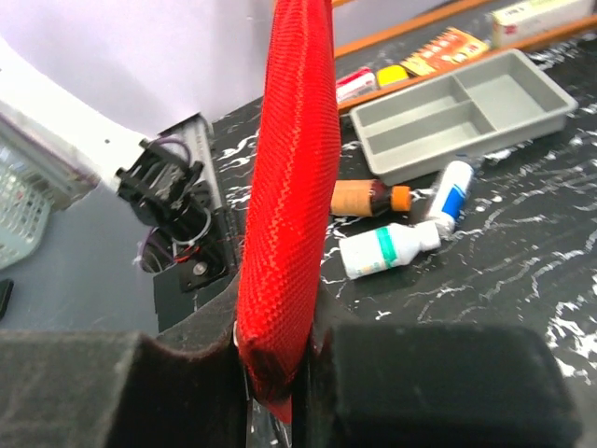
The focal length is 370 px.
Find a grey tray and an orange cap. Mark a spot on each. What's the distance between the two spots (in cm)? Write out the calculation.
Grey tray: at (496, 103), depth: about 48.7 cm
Orange cap: at (401, 191), depth: about 41.3 cm
Offset across the image: about 19.6 cm
Depth offset = 48.7 - 41.3 = 7.4 cm
Distance = sqrt(offset across the image^2 + depth offset^2) = sqrt(19.6^2 + 7.4^2) = 21.0 cm
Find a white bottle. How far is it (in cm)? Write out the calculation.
Pixel: (380, 249)
Opposite edges: (342, 259), (438, 233)
Size in the image = sqrt((438 - 342)^2 + (259 - 233)^2) = 99 px
True size: about 10.1 cm
Depth = focal length * true size / size in the image = 370 * 10.1 / 99 = 37.7 cm
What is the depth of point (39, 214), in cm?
70.2
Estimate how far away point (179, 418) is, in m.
0.040
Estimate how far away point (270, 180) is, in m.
0.080
